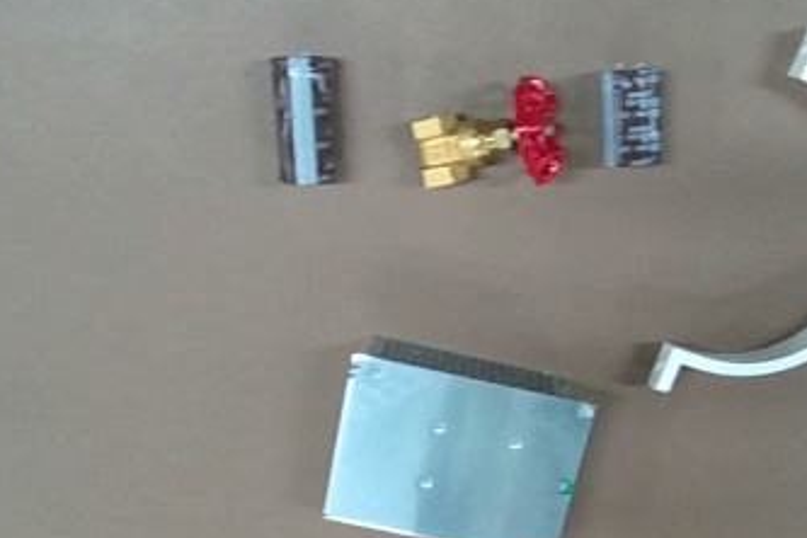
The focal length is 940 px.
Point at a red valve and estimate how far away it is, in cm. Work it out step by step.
Location: (539, 146)
Edge pixels: (528, 75), (547, 183)
Size in pixels = sqrt((547 - 528)^2 + (183 - 75)^2) = 110 px
Real size ≈ 5.1 cm
Depth = focal length * real size / size in pixels = 940 * 5.1 / 110 = 43.6 cm
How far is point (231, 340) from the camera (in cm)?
52.2
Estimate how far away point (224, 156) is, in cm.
49.0
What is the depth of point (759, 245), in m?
0.504
